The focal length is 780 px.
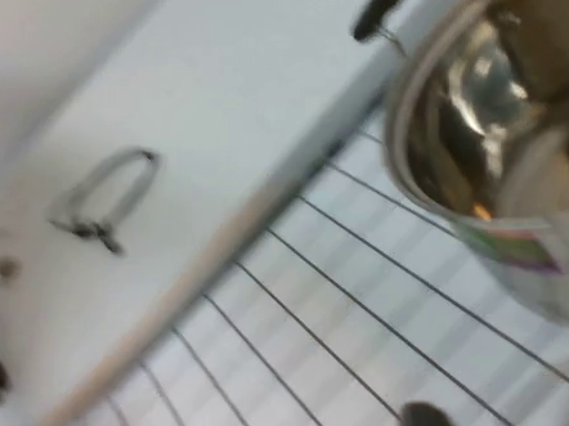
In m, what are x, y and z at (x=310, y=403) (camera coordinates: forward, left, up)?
(0.537, -0.018, -0.132)

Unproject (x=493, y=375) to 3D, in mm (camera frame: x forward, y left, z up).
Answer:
(464, -125, -97)

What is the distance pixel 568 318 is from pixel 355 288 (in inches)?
7.21

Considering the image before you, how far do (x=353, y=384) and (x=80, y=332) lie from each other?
0.366m

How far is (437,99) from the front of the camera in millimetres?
494

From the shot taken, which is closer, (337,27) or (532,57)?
(532,57)

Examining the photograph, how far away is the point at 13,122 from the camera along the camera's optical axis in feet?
4.726

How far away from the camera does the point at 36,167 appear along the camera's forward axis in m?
1.167

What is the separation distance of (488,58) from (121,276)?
0.458 meters

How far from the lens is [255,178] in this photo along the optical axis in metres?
0.781

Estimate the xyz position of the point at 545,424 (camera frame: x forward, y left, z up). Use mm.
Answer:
(425, -142, -115)

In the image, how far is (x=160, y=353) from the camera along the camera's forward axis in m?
0.682

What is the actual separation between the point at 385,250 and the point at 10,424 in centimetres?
42.3

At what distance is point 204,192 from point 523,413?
46.2cm

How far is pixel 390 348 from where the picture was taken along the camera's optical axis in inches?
20.67

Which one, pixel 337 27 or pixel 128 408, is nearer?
pixel 128 408

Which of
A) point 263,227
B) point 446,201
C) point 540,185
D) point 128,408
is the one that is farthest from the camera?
point 263,227

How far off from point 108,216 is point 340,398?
48.0 centimetres

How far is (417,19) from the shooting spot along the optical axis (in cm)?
81.3

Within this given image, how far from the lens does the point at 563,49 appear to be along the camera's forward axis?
516 mm

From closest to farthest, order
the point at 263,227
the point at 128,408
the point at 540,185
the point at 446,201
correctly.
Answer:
the point at 446,201, the point at 540,185, the point at 128,408, the point at 263,227

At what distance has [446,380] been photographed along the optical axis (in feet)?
1.583

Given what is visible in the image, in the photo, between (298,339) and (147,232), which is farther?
(147,232)
